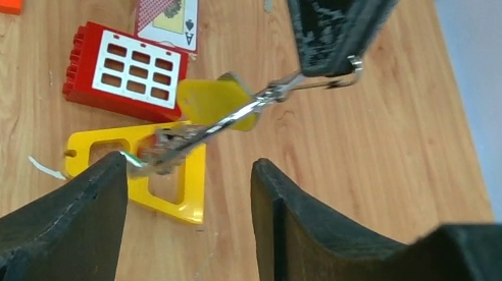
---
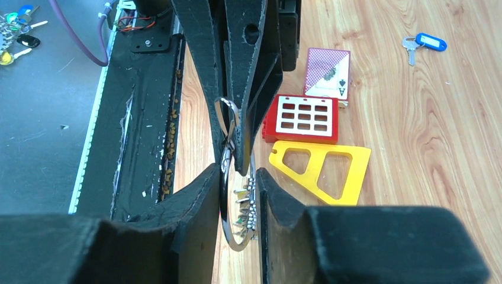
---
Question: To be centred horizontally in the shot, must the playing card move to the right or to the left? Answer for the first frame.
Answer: right

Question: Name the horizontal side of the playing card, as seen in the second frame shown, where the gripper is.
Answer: left

